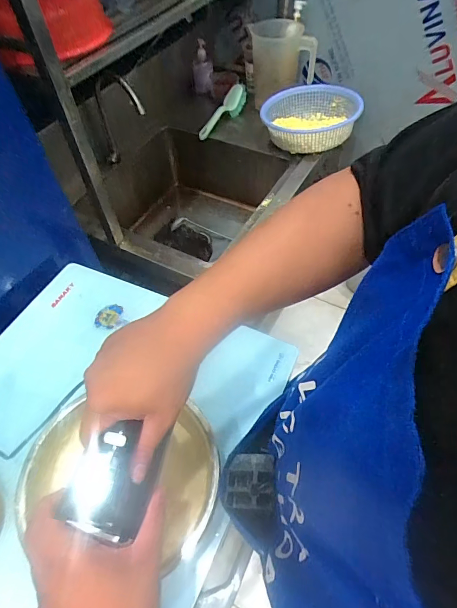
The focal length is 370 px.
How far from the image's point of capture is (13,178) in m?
0.753

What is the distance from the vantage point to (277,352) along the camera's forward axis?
0.670 metres

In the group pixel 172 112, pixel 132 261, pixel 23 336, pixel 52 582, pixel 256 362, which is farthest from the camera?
pixel 172 112

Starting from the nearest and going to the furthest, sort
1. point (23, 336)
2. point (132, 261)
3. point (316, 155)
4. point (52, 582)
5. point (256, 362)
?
1. point (52, 582)
2. point (256, 362)
3. point (23, 336)
4. point (132, 261)
5. point (316, 155)

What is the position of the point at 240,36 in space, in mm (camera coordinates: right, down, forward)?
(46, -1018, 1423)

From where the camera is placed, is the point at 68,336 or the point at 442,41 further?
the point at 442,41

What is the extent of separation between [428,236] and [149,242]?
846 mm

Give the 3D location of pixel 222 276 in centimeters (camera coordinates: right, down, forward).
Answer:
(-0.6, -2.5, 34.4)

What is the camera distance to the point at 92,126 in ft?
3.524

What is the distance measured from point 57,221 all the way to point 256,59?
3.143ft

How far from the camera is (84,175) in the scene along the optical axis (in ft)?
2.775

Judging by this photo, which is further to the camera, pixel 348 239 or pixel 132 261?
pixel 132 261

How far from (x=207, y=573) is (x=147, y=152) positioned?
1189 millimetres

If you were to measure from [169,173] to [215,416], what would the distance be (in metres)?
1.025

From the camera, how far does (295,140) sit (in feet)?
3.593

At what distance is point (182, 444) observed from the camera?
522 millimetres

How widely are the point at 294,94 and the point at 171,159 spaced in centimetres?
46.1

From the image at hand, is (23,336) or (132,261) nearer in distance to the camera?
(23,336)

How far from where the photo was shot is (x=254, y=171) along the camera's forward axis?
1.177m

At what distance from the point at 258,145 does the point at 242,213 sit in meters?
0.235

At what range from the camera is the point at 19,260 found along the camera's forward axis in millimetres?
812

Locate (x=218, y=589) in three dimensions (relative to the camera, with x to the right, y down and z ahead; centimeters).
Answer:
(-1.3, 38.4, 50.3)

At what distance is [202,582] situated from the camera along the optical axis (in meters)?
0.503
